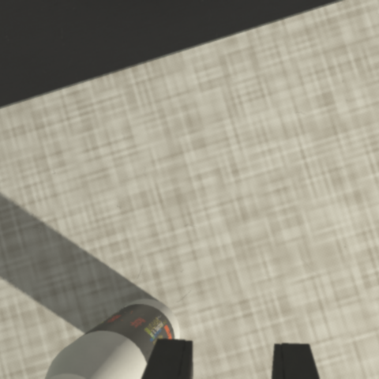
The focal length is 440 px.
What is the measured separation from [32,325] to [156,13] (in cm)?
83.9

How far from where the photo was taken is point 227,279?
27.4cm

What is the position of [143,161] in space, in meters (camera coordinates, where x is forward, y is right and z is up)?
(0.286, -0.029, 0.018)

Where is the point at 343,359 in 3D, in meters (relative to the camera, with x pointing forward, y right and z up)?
(0.259, 0.093, -0.103)

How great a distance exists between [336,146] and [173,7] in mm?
817

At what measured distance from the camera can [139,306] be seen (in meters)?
0.26

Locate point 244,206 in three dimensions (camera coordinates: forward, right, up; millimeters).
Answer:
(274, 34, -11)

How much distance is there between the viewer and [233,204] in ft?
0.90

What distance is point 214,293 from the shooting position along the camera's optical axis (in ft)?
0.90

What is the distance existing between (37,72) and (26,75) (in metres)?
0.03

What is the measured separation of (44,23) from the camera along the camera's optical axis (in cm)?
103.1

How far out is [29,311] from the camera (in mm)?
294

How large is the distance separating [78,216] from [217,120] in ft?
0.35

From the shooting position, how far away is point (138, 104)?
288mm

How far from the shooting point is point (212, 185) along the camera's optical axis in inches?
10.94

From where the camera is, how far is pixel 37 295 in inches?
11.57
